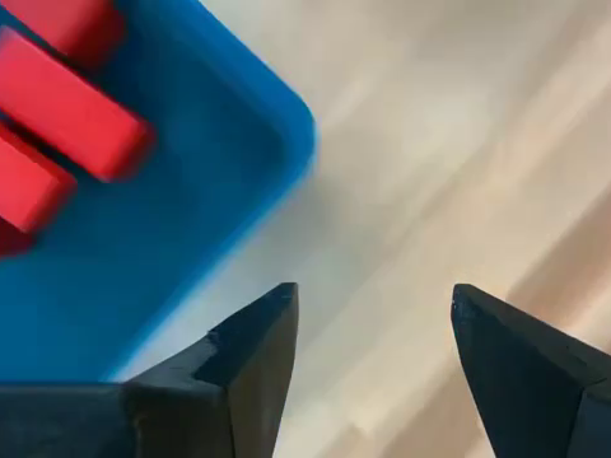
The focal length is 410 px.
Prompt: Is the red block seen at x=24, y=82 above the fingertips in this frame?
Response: Yes.

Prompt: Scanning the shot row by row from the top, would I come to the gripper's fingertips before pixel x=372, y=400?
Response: Yes.

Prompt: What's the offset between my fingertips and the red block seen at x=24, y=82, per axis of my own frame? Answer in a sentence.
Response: Travel 5.3 inches to the left, 2.2 inches up and 2.9 inches forward.

